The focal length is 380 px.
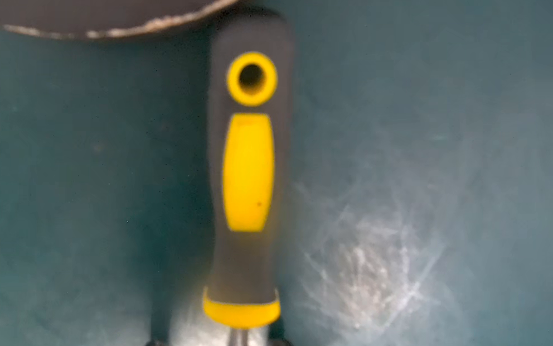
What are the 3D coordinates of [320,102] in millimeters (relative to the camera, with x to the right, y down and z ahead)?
(9, -15, 91)

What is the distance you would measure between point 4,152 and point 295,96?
0.072 m

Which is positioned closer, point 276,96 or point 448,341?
point 276,96

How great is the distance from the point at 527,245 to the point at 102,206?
4.16 inches

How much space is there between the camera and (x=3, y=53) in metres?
0.076

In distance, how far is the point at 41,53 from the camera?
0.077 m

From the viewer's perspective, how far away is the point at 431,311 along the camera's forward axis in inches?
4.30

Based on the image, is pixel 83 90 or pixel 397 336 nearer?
pixel 83 90

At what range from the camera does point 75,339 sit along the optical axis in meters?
0.095

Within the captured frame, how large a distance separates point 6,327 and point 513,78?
0.454 ft

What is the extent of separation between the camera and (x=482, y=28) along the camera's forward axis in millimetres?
92

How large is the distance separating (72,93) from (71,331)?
60 millimetres

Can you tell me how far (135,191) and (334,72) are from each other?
5.4 centimetres

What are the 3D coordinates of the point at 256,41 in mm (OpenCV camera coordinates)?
(-4, -24, 73)

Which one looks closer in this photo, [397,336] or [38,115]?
[38,115]

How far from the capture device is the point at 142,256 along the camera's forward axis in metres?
0.093

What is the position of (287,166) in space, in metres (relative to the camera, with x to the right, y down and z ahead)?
(0.002, -0.002, 0.084)

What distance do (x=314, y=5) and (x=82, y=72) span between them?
55 mm

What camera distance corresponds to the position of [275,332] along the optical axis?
10.3cm

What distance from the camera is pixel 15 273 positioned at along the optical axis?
0.088 metres

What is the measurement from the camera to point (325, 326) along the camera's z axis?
0.106m
